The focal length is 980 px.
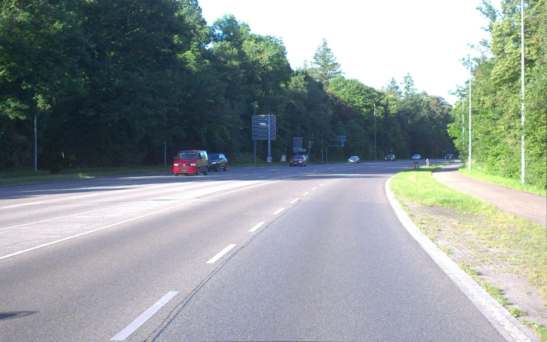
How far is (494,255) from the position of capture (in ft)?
54.5

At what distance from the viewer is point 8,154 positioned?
66727mm

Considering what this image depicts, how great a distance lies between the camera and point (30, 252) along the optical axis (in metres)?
15.6

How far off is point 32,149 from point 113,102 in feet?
26.1

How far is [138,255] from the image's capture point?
15.4 m

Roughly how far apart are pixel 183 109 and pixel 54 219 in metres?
55.3

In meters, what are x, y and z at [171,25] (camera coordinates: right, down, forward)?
(-8.13, -11.41, 79.01)

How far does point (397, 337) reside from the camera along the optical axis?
8732mm

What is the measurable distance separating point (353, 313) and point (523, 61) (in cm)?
4731

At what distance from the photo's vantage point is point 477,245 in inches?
718

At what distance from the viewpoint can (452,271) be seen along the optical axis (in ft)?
45.7

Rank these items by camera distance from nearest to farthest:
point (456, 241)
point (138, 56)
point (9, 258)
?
point (9, 258)
point (456, 241)
point (138, 56)

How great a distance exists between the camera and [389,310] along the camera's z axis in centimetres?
1046

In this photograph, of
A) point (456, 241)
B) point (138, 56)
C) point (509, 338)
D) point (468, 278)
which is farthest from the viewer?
point (138, 56)

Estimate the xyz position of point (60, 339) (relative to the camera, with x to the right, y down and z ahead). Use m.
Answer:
(-1.80, 1.45, 8.32)

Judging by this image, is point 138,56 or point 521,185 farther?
point 138,56

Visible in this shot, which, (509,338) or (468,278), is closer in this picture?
(509,338)

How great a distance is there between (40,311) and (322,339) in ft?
9.81

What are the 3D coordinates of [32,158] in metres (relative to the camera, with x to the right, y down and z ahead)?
(-17.54, -0.65, 71.45)

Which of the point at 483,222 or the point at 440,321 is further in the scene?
the point at 483,222

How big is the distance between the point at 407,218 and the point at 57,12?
4211 centimetres

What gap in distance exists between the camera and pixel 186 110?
7869 centimetres

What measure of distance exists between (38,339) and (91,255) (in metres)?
7.04
